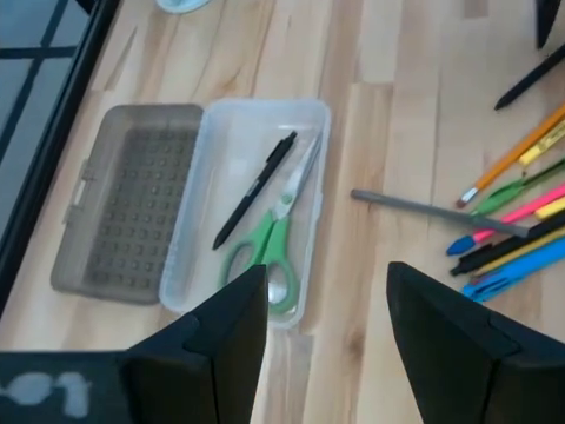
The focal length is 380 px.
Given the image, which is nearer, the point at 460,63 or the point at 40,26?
the point at 460,63

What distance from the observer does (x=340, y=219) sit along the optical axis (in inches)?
14.22

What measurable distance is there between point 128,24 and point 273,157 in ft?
1.08

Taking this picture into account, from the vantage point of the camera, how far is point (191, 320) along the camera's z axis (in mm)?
72

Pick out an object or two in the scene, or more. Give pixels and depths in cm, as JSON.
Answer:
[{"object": "black pen", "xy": [253, 192], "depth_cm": 38.2}, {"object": "grey pencil", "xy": [436, 209], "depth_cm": 33.0}]

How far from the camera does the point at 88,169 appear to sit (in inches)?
17.05

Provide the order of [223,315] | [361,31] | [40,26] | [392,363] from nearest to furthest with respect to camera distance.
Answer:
[223,315] → [392,363] → [361,31] → [40,26]

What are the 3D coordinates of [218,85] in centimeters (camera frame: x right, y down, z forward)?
(-7.6, -15.1, 45.9)

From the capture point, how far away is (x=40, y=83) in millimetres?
1980

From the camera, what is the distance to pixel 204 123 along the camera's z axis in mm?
395

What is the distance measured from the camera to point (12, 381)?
3.6 cm

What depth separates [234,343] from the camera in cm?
6.9

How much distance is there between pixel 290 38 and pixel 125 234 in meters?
0.29

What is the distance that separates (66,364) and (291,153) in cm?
36.7

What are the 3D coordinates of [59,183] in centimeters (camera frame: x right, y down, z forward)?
(-27.4, -3.5, 47.7)

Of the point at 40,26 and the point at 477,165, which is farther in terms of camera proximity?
the point at 40,26

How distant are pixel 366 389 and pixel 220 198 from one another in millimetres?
227

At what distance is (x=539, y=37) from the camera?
0.35 metres
